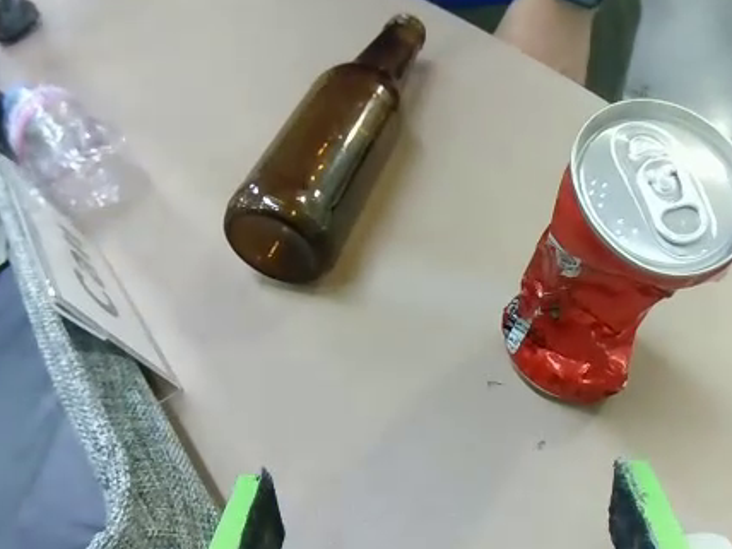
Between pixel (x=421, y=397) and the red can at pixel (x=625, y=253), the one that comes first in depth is the red can at pixel (x=625, y=253).
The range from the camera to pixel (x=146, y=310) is 30.2cm.
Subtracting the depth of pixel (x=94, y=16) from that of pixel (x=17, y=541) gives -32.7cm.
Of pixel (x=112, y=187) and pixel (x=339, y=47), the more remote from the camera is pixel (x=339, y=47).
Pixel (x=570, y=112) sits 34.3cm from the camera.
